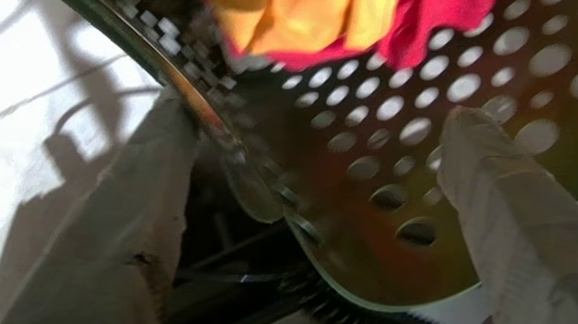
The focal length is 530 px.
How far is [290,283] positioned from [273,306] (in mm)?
23

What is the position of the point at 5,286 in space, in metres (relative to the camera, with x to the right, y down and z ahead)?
(-0.300, 0.131, 0.552)

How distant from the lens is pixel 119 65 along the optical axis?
50.2 centimetres

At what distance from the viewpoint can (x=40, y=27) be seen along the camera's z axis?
463 mm

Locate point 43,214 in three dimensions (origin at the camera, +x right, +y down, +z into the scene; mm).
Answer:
(-251, 53, 534)

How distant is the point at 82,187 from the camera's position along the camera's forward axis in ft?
1.759

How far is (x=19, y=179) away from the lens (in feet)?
1.677

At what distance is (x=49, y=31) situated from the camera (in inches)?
18.38

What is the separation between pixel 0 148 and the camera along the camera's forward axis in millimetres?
492

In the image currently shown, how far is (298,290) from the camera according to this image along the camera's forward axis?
1.092 ft

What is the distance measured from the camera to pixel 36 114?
0.491 metres

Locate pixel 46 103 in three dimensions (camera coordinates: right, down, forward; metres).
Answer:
(-0.229, -0.056, 0.489)

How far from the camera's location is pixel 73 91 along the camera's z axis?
19.49 inches
